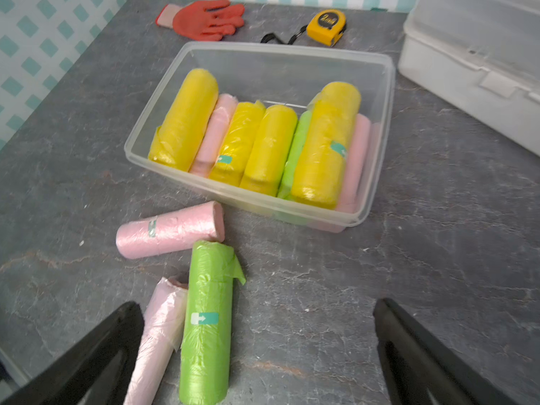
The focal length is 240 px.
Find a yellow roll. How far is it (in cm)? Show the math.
Pixel: (178, 136)
Opposite edges: (166, 165), (207, 70)
Apparent size = √((207 - 166)² + (165 - 70)²) = 103 px
True size ≈ 14.1 cm
Depth = focal length × true size / apparent size = 240 × 14.1 / 103 = 32.9 cm
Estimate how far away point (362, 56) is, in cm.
28.8
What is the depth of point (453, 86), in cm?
31.5
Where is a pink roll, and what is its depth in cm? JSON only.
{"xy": [166, 233], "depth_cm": 30.0}
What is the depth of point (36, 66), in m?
0.572
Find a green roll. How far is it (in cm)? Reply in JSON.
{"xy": [204, 365], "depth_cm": 23.5}
